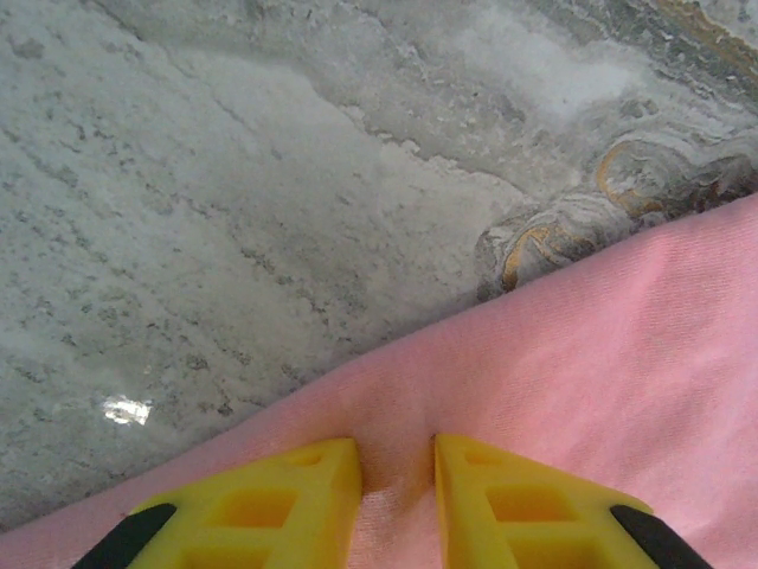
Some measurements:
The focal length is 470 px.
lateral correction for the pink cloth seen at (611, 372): right
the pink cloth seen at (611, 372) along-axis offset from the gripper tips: 1.0 centimeters
